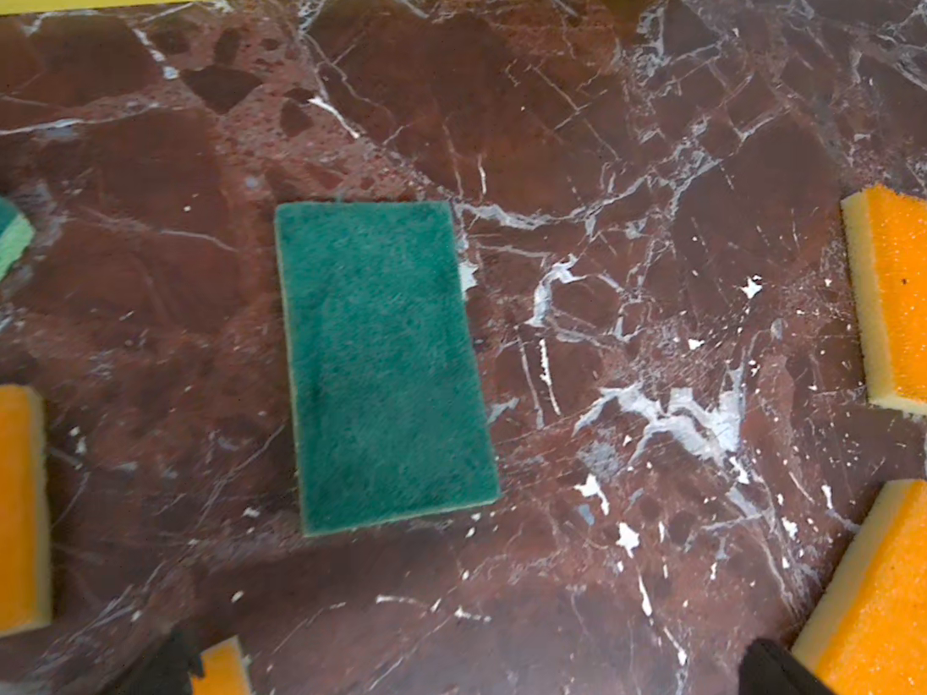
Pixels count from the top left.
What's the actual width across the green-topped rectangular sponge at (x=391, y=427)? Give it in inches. 2.7 inches.
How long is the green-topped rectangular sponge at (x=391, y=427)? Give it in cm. 11.4 centimetres.
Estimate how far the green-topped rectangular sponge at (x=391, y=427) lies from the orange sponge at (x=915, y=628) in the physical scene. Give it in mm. 230 millimetres.
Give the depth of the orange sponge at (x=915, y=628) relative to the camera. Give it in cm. 23.6 centimetres.
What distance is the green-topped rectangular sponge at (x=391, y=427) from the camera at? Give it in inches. 8.1 inches.
